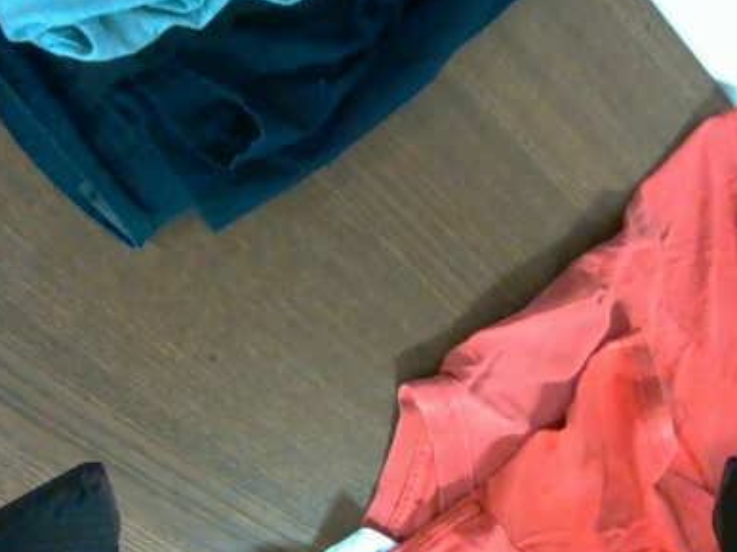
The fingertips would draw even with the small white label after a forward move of 154 mm.
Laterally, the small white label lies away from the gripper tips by 27 mm to the left.
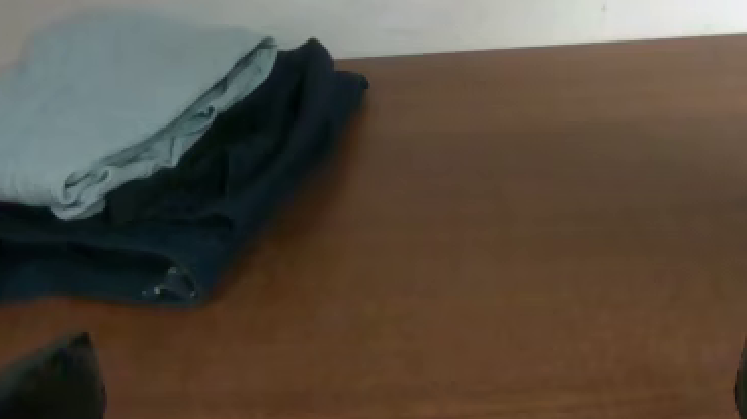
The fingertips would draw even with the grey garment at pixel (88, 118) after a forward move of 301 mm.
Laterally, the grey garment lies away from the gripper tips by 211 mm to the left.
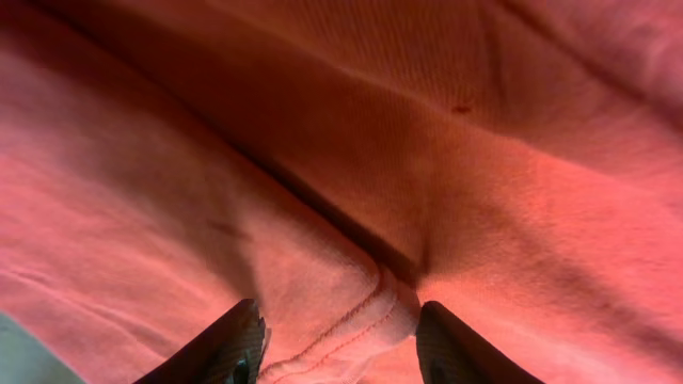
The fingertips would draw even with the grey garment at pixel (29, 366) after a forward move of 38 mm.
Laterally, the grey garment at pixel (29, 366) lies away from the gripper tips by 142 mm to the left.
